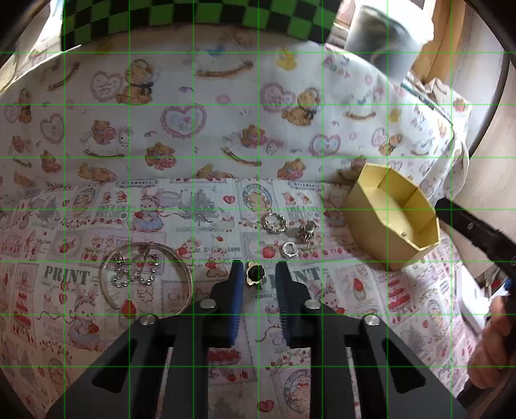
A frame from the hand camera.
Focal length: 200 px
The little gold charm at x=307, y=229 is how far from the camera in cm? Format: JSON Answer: {"result_cm": 16.8}
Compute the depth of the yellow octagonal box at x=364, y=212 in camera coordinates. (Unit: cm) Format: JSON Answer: {"result_cm": 16.6}
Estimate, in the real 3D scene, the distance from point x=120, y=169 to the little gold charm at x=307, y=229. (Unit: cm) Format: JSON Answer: {"result_cm": 18.2}
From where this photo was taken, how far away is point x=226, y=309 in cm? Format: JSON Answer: {"result_cm": 7.5}
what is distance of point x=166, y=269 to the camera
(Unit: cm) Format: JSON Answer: {"result_cm": 12.4}
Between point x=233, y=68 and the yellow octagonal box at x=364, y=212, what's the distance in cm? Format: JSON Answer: {"result_cm": 16.3}
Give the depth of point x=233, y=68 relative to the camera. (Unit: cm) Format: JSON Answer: {"result_cm": 10.9}
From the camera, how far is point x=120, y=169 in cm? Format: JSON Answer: {"result_cm": 15.2}
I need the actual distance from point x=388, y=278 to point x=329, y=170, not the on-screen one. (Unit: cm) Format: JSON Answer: {"result_cm": 13.4}
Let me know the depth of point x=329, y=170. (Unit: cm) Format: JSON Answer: {"result_cm": 21.2}
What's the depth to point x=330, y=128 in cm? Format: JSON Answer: {"result_cm": 16.4}
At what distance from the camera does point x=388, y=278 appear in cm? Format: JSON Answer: {"result_cm": 15.6}
